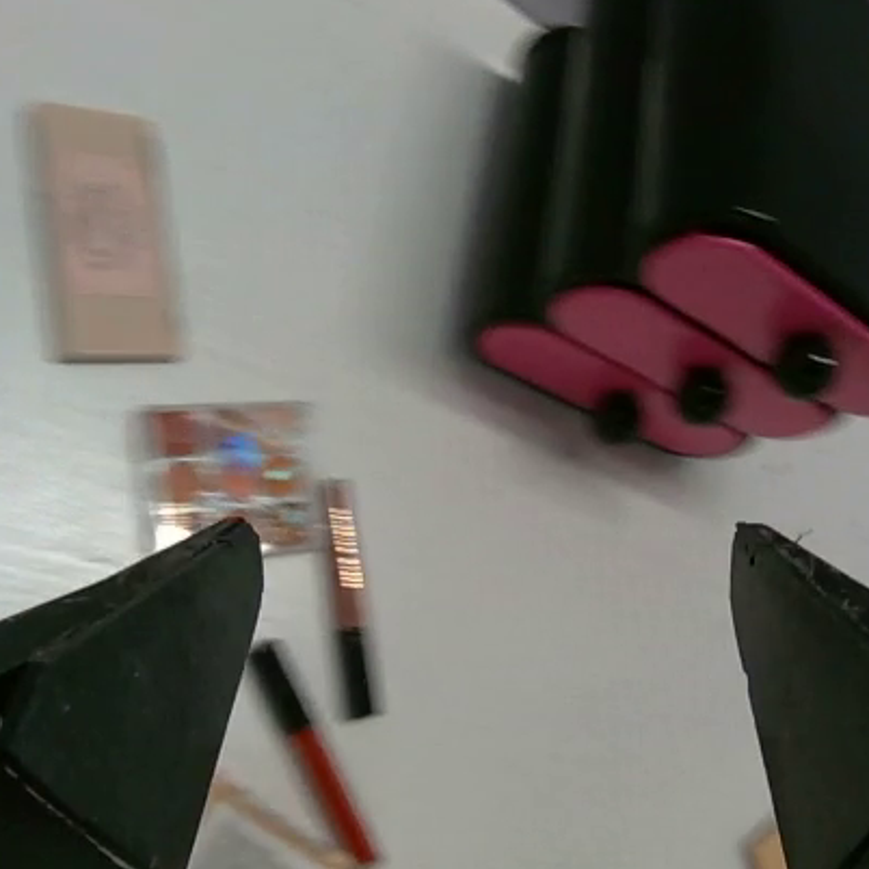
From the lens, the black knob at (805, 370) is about 37 cm away.
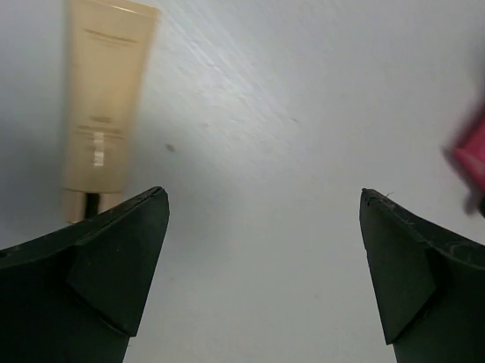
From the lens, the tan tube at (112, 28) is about 21 cm away.
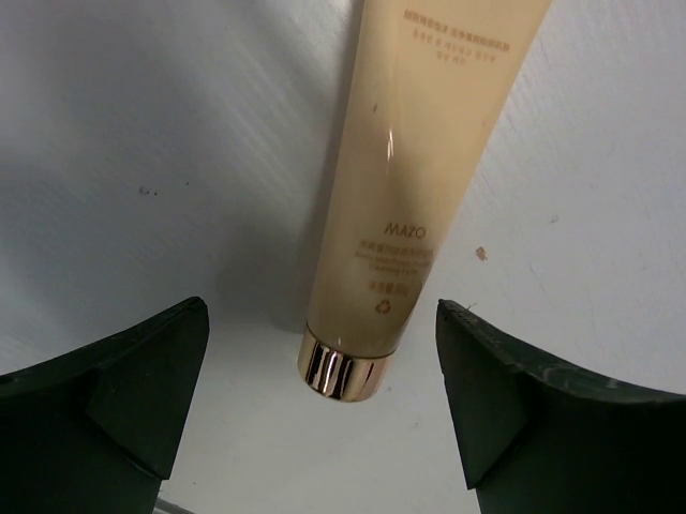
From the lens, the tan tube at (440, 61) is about 11 cm away.
